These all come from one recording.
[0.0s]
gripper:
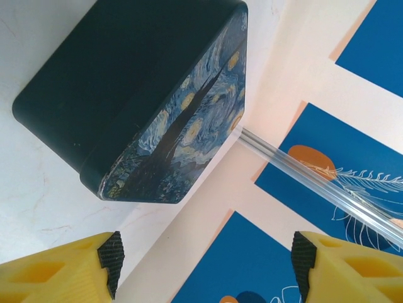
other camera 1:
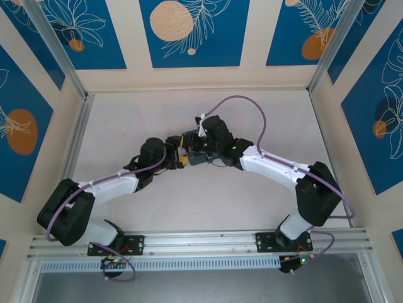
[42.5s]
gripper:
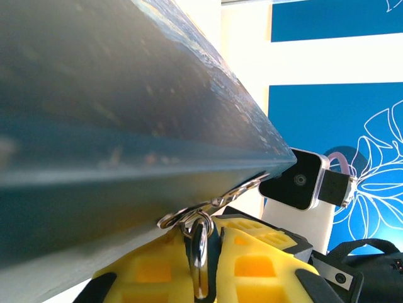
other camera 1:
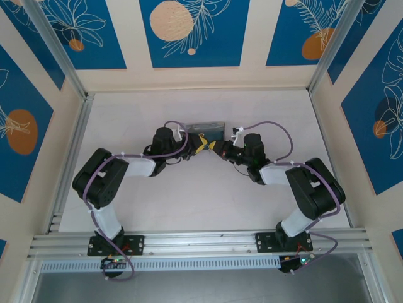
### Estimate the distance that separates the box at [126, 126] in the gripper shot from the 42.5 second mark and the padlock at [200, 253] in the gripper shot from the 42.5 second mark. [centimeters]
4.4 centimeters.

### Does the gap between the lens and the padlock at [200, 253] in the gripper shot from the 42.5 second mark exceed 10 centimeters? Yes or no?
No.

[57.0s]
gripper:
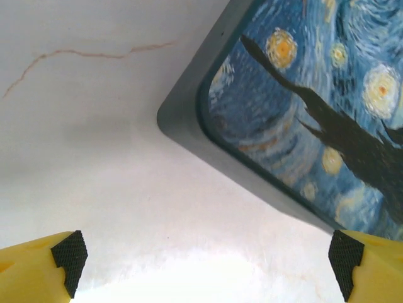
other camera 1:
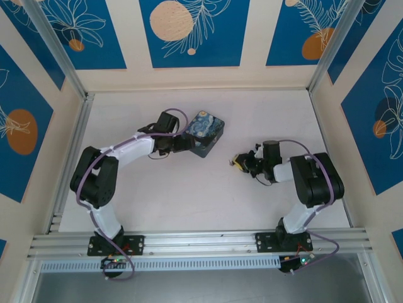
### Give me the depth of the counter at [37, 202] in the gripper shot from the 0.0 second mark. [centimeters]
19.5 centimeters.

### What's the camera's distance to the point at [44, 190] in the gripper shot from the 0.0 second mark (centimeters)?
19.5 centimeters.

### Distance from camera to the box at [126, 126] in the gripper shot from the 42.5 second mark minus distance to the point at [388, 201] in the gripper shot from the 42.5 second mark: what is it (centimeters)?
-53.1 centimeters.

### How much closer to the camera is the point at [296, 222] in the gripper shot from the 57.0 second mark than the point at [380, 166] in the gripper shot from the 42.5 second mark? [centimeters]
39.6 centimeters.

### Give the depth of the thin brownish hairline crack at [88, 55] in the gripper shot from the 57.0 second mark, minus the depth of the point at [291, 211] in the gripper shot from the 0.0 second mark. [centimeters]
-65.3 centimeters.

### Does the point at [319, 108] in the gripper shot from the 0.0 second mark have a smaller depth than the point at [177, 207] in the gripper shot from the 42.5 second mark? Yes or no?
No.

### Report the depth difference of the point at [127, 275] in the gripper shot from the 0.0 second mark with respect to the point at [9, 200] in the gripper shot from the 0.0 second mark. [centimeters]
44.8 centimeters.

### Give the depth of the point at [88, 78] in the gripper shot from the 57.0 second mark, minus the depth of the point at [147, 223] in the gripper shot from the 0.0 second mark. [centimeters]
-37.3 centimeters.

